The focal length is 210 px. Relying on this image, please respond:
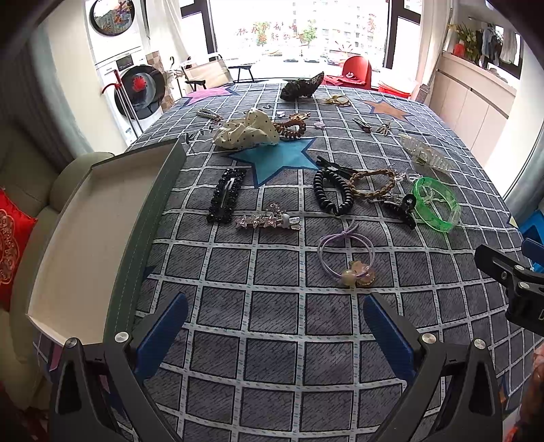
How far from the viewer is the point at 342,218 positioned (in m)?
0.20

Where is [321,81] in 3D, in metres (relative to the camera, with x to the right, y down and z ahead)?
(0.101, -0.326, 0.358)

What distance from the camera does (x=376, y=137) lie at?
0.30 m

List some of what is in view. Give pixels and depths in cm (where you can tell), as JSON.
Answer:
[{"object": "black coil tie", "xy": [331, 192]}, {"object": "braided tie", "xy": [372, 183]}, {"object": "grey checked cloth", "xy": [272, 322], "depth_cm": 14.9}, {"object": "star clip", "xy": [265, 219], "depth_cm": 19.9}, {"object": "black beaded clip", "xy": [226, 195], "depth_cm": 22.2}, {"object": "red cushion", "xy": [10, 244]}]

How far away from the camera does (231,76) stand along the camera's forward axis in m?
1.40

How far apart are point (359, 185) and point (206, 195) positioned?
0.582 ft

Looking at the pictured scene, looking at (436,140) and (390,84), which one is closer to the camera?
(436,140)

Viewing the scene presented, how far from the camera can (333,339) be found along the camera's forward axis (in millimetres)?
138

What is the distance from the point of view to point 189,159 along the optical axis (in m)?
0.28

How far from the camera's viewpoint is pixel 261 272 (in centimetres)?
17.4

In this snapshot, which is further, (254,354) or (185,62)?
(185,62)

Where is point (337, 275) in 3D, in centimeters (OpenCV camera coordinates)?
(5.1, 3.5, 16.3)

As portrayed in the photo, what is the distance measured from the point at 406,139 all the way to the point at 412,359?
12.91 inches

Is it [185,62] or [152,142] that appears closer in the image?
[152,142]

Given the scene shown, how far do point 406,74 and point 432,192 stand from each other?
2.06 meters

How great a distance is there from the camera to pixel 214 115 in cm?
35.9

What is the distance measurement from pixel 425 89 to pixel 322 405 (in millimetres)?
2280

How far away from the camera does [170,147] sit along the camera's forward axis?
0.26m
